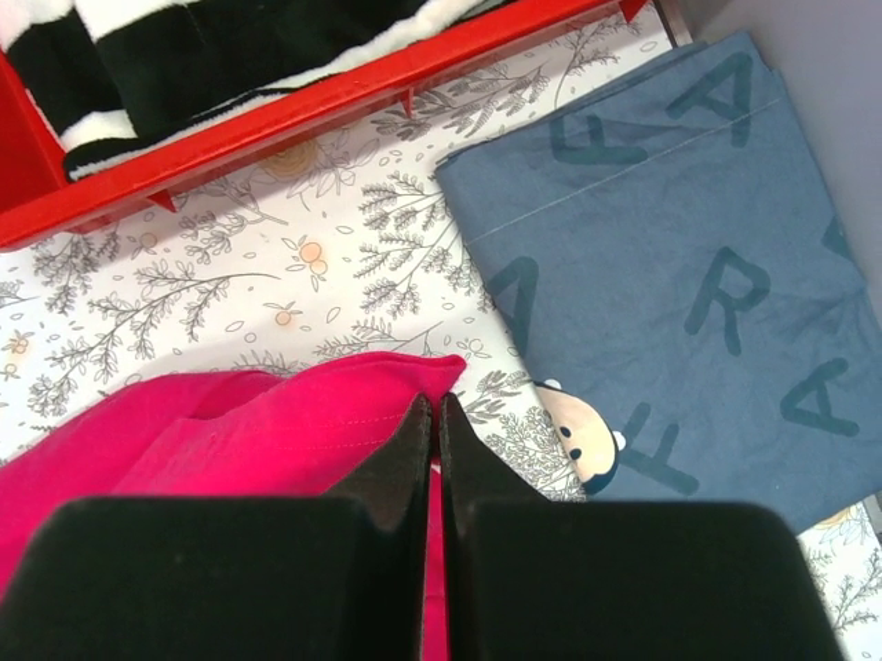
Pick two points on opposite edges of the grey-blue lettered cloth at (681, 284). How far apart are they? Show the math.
True size: about 29.1 cm
Edges: (592, 96), (798, 530)
Apparent size = sqrt((798 - 592)^2 + (530 - 96)^2) = 480 px
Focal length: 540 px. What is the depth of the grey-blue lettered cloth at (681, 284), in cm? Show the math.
Distance from the camera = focal length * true size / apparent size = 540 * 29.1 / 480 = 32.7 cm
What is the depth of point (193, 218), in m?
0.316
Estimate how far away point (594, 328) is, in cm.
30.4
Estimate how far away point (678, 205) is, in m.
0.310
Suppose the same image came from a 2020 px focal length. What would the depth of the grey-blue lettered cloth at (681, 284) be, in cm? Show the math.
Distance from the camera = focal length * true size / apparent size = 2020 * 29.1 / 480 = 122.5 cm
